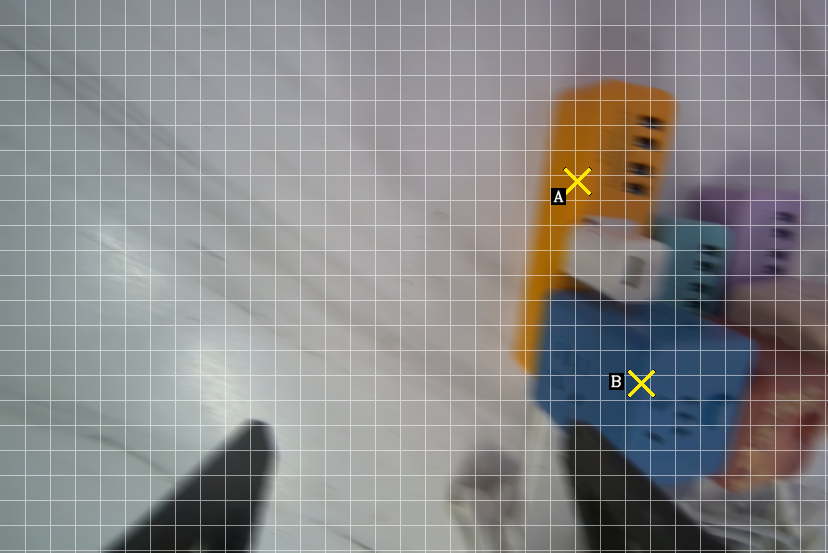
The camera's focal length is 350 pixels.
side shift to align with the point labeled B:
Right by 3 inches.
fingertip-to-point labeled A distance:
5 inches.
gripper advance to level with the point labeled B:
1 inch.
